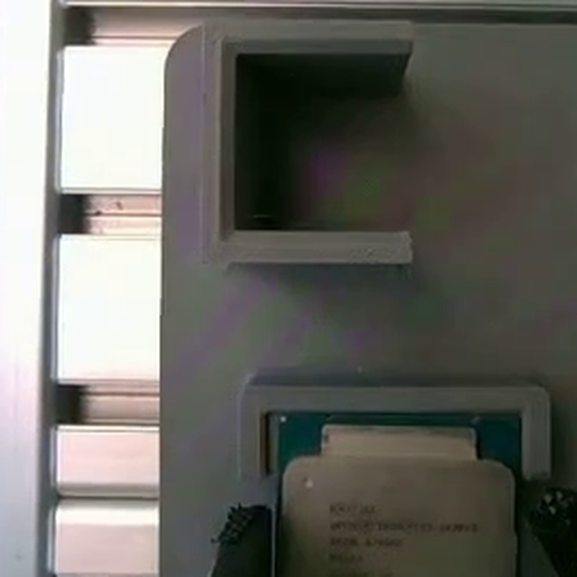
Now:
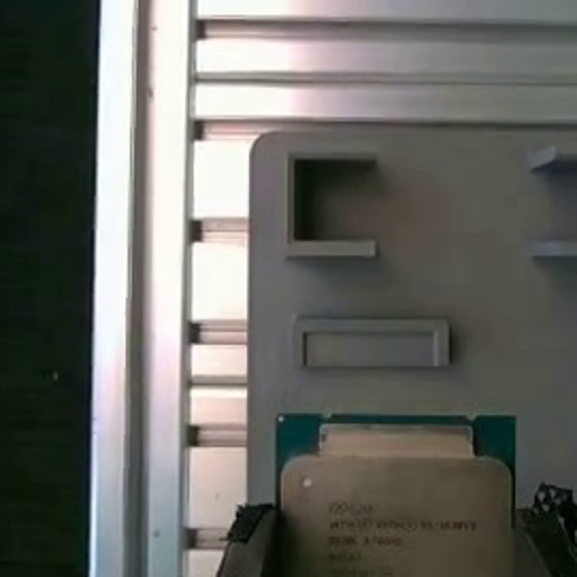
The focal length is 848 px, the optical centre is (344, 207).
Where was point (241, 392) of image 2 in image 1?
[151, 517]
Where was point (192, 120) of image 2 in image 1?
[62, 7]
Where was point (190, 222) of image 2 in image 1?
[57, 197]
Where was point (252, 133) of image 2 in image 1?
[171, 31]
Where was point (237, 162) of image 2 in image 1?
[143, 87]
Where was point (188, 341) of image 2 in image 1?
[54, 420]
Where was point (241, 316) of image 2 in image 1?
[152, 374]
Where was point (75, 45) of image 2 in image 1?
hidden
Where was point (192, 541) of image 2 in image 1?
out of view
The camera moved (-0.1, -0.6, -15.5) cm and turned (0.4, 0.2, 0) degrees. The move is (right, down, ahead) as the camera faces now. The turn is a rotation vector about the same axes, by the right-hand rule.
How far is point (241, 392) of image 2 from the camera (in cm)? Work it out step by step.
Same point in image 1: (151, 517)
Lens distortion: small
With the camera's turn undone = (151, 517) rotated by (-0.4, -0.2, 0) degrees = (147, 524)
Parallax in y = 524 - 392 = 132 px
Pixels from centre = 524 - 207 = 317 px
Depth = (focal length * move down - pixels from centre * move ahead) / parallax = (848 * (-0.6) - 317 * (-15.5)) / 132 = (-508.8 - (-4913.5)) / 132 = 4404.7 / 132 = 33.4 cm
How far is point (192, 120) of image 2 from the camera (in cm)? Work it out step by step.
Same point in image 1: (62, 7)
Lens distortion: small
With the camera's turn undone = (62, 7) rotated by (-0.4, -0.2, 0) degrees = (59, 13)
Parallax in x = 59 - 192 = -133 px
Pixels from centre = 59 - 344 = -285 px
Depth = (focal length * move right - pixels from centre * move ahead) / parallax = (848 * (-0.1) - (-285) * (-15.5)) / (-133) = (-84.8 - 4417.5) / (-133) = -4502.3 / (-133) = 33.9 cm
